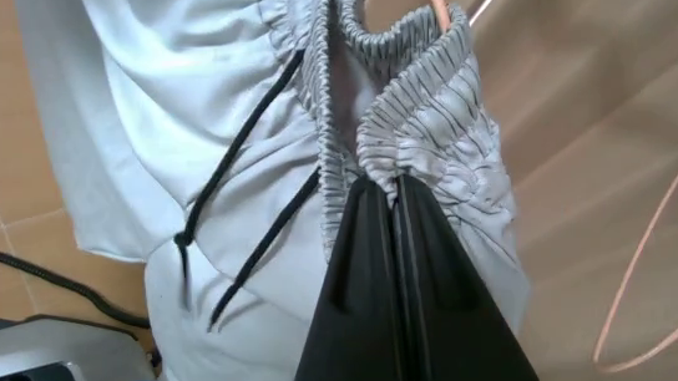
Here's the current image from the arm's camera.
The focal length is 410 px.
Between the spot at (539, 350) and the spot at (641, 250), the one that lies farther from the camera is the spot at (539, 350).
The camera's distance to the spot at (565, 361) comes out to 0.77 metres.
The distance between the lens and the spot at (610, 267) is 0.64 metres.
